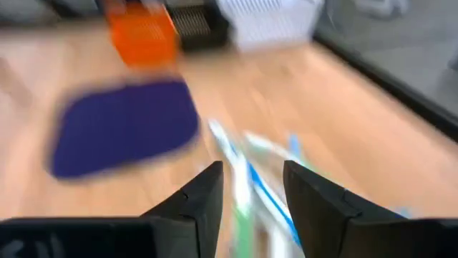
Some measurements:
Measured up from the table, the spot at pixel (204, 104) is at 0 millimetres.
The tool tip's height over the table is 121 millimetres.
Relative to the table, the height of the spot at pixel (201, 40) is 32 millimetres.
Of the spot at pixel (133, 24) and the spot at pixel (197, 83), the spot at pixel (197, 83) is lower.
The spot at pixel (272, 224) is 20 millimetres above the table.
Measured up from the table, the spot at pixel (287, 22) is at 47 millimetres.
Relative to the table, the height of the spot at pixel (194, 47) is 19 millimetres.
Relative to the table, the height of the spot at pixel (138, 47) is 36 millimetres.
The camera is 211 millimetres above the table.
